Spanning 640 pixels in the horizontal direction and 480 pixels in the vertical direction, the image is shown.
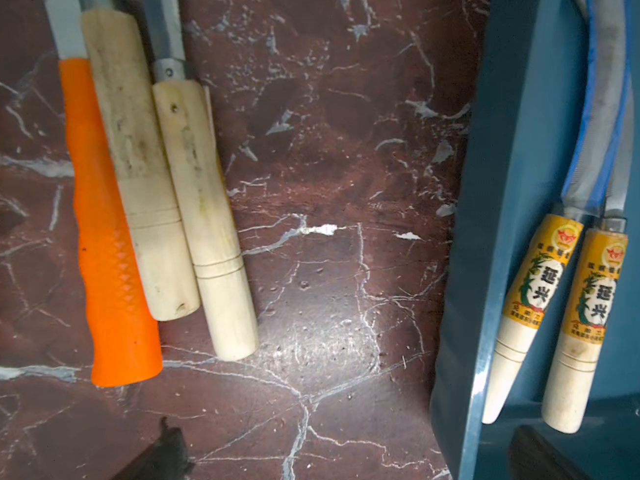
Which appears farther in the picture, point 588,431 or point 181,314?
point 588,431

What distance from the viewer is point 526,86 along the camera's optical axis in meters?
0.113

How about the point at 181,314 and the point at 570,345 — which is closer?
the point at 181,314

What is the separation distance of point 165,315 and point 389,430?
0.527ft

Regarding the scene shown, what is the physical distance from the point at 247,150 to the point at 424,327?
146 millimetres

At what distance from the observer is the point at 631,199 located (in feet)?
0.663

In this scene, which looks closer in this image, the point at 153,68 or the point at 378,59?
the point at 153,68

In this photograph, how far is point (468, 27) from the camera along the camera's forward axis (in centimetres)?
17.7

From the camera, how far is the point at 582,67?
0.596ft

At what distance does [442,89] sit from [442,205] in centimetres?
6.0

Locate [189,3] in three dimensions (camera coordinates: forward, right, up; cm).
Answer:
(16.4, -6.0, 10.3)

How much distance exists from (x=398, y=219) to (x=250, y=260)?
0.290ft

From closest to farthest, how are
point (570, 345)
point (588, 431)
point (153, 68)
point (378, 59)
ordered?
point (153, 68)
point (378, 59)
point (570, 345)
point (588, 431)

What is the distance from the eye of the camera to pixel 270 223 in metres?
0.186

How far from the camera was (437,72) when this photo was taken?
0.180 meters

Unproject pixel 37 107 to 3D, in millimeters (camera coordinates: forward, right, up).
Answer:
(166, -129, 56)

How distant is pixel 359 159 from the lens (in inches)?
7.26

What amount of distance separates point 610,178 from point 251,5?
0.720 ft

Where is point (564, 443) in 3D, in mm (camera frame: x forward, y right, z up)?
(219, 178, -139)

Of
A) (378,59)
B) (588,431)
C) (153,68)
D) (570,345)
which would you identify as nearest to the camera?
(153,68)

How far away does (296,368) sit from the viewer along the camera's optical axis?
0.204 metres

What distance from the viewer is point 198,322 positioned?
0.193 meters

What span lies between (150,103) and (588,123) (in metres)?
0.230
